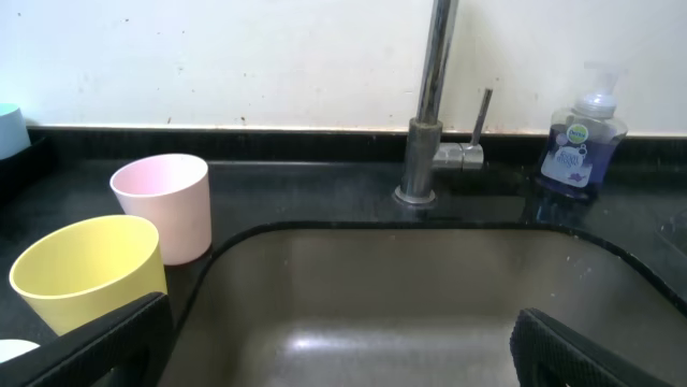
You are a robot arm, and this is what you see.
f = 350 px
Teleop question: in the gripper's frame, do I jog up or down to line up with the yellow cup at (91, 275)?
Down

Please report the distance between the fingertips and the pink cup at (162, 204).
233 millimetres

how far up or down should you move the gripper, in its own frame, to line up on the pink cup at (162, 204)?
Down: 65 millimetres

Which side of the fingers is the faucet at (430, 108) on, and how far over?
Right: 91 millimetres

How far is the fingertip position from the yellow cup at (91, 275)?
225 millimetres

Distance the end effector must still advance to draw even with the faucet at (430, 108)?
313 millimetres

